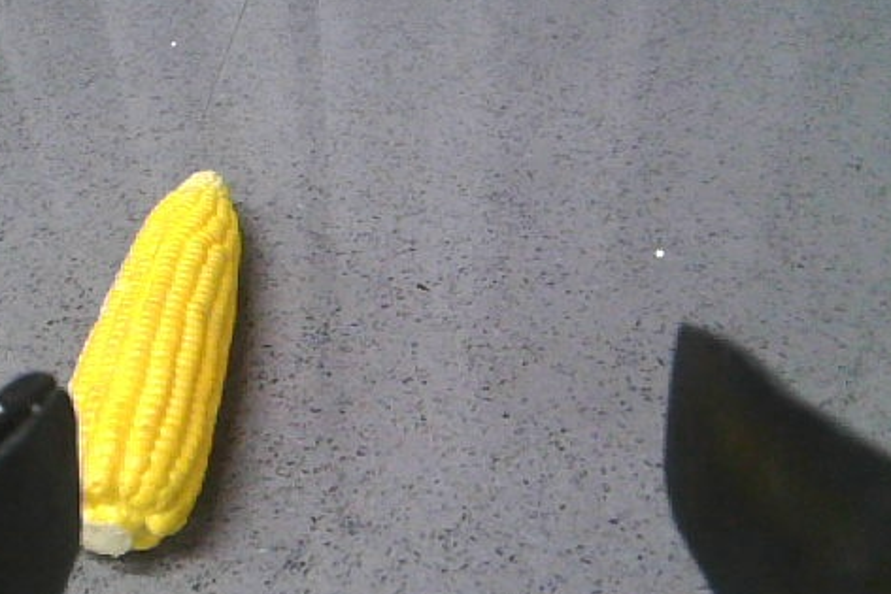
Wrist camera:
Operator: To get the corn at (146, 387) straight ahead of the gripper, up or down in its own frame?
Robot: down
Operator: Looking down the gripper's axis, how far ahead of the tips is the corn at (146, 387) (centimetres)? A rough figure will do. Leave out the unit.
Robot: 16
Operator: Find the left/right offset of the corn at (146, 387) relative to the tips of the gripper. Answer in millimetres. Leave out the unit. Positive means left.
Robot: +73
